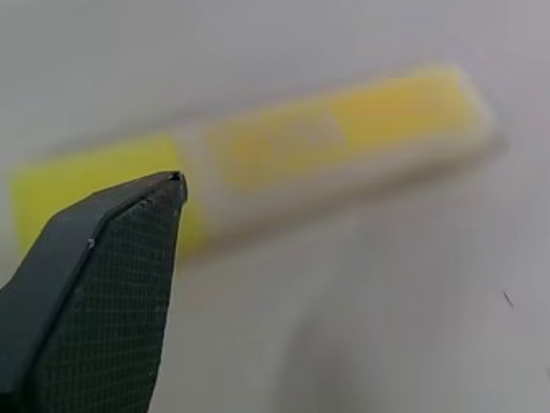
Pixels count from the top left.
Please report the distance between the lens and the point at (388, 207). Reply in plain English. The point at (388, 207) lies at roughly 15.4 cm from the camera.
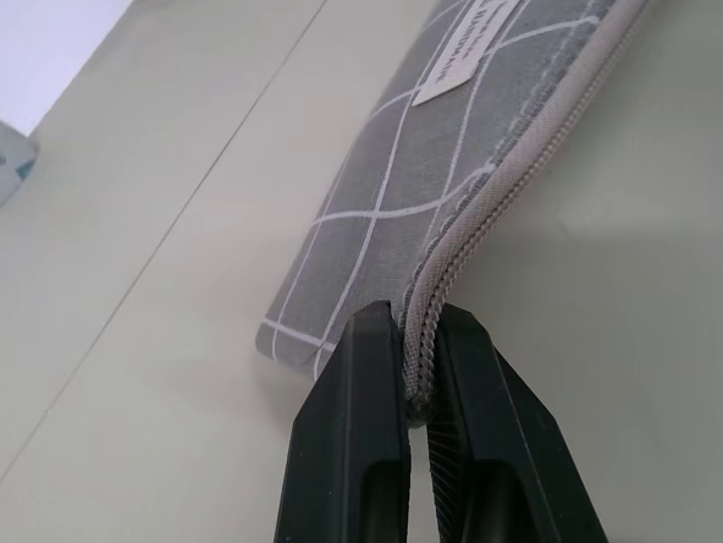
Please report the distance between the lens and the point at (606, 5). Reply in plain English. The point at (606, 5) lies at roughly 8.8 cm from the camera.
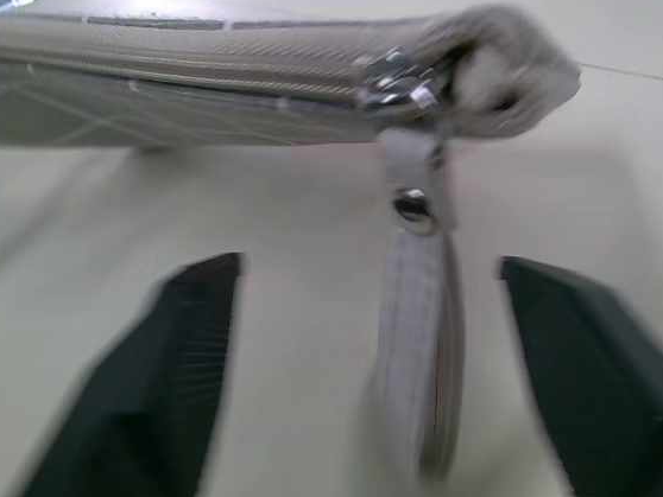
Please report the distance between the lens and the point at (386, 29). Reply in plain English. The point at (386, 29) lies at roughly 9.3 cm from the camera.
